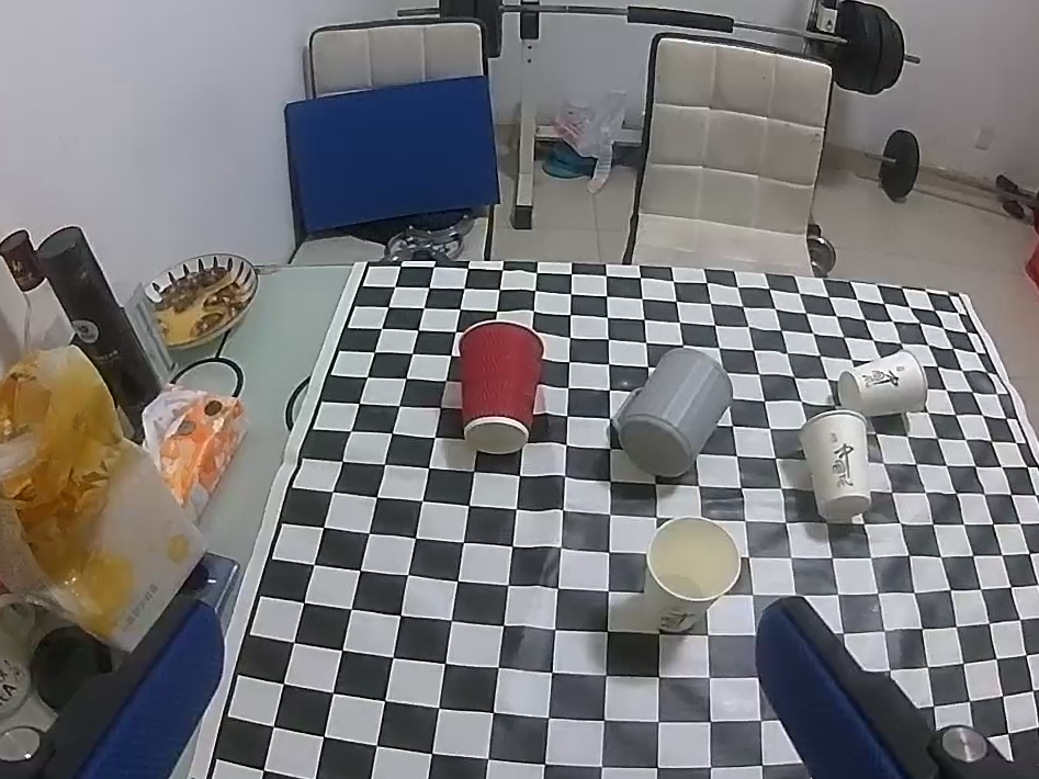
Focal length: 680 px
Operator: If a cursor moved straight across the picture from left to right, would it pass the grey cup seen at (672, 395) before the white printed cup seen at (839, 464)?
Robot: yes
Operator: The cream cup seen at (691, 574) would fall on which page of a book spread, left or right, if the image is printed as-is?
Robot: right
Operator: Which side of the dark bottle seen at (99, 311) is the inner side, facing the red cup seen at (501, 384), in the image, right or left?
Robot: right
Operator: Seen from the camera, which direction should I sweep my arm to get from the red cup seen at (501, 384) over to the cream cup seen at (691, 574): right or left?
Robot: right
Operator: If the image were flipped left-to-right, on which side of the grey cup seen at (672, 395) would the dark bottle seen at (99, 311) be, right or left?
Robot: right
